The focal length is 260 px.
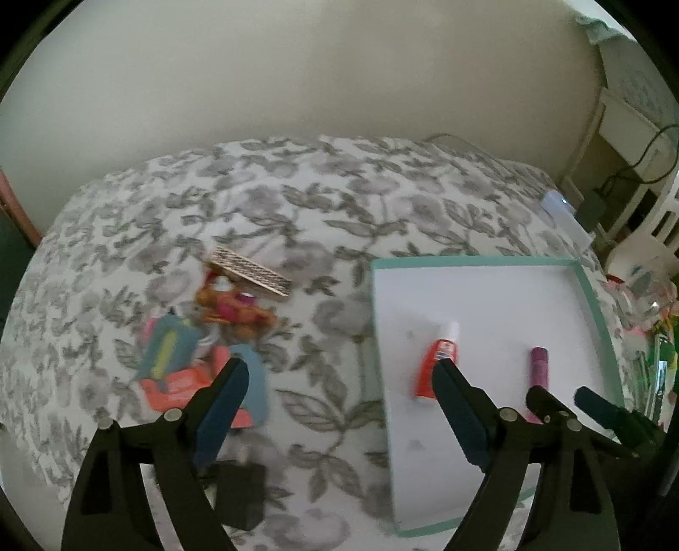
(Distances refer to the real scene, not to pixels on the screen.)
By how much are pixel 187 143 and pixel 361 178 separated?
0.407 meters

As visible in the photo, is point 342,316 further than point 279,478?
Yes

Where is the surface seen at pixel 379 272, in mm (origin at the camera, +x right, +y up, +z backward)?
(39, 17, -247)

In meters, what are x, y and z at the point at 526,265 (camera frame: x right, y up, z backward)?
(0.214, 0.030, -0.242)

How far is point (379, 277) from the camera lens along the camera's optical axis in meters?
0.250

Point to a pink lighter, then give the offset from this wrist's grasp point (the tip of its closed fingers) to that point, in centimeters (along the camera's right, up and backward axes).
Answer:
(539, 367), offset (19.3, -3.9, -5.8)

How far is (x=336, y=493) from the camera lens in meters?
0.157

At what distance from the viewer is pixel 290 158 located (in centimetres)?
37.3

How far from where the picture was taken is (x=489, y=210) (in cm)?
31.2

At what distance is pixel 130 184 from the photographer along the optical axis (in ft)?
1.277

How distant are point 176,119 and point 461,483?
72.4cm

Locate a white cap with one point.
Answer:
(450,330)

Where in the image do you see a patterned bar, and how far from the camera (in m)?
[251,271], 0.225 m

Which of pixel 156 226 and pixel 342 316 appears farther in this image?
pixel 156 226

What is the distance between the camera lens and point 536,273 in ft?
0.822

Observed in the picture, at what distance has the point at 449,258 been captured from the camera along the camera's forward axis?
232 mm

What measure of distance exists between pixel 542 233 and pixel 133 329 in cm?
55.5

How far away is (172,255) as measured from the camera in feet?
0.913

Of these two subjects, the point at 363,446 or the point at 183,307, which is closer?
the point at 363,446

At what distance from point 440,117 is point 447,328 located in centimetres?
40.7

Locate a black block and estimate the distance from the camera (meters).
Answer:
[240, 494], 0.126 meters
